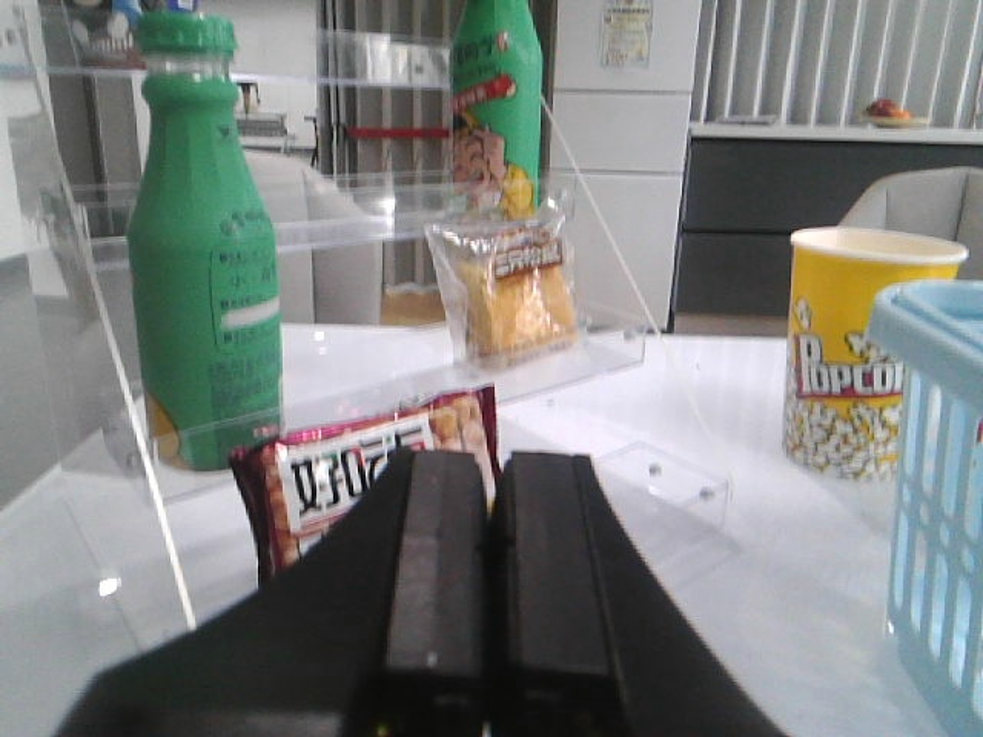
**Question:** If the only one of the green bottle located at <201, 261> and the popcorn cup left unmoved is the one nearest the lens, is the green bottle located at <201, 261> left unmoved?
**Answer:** Yes.

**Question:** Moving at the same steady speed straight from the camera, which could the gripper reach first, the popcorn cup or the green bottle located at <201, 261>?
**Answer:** The green bottle.

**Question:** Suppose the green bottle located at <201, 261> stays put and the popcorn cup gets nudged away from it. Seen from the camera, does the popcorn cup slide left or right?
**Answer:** Right.

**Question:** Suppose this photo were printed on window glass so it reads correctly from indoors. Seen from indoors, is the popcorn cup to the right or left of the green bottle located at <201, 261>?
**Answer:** Right.

